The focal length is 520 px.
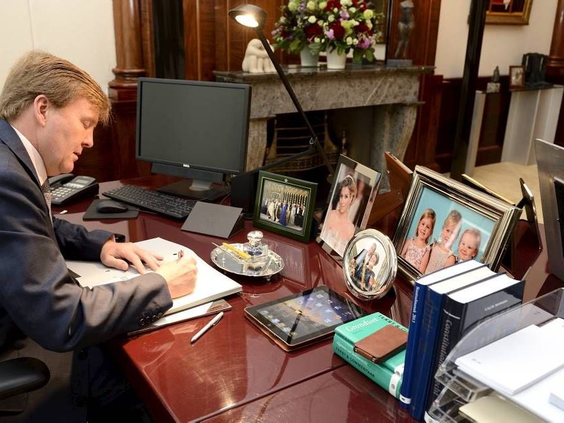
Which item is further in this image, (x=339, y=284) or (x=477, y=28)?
(x=477, y=28)

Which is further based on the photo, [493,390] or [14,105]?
[14,105]

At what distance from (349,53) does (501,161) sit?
2.26m

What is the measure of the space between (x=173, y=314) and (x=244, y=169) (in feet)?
2.48

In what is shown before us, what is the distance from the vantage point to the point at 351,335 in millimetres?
950

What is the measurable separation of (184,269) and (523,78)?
4.76m

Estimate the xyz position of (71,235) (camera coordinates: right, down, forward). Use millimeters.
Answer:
(-559, 63, 1352)

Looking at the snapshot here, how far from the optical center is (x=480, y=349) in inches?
28.7

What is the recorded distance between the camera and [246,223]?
5.37 feet

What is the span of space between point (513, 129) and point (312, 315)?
16.0 ft

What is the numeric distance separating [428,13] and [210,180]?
3155 mm

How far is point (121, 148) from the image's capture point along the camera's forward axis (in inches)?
123

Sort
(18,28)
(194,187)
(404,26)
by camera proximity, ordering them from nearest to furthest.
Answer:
(194,187) → (18,28) → (404,26)

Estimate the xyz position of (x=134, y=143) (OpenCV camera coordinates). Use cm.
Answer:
(-92, -42, 320)

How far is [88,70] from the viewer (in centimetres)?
302

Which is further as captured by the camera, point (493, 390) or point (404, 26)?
point (404, 26)

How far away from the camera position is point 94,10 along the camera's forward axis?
2.93m

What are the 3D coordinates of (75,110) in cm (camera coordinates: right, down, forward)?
(-44, -22, 109)

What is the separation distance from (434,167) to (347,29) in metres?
1.83

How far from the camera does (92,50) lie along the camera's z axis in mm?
2986

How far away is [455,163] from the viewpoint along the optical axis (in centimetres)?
452

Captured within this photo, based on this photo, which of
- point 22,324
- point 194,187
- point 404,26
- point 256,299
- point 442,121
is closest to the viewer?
point 22,324

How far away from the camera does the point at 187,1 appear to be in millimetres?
3151
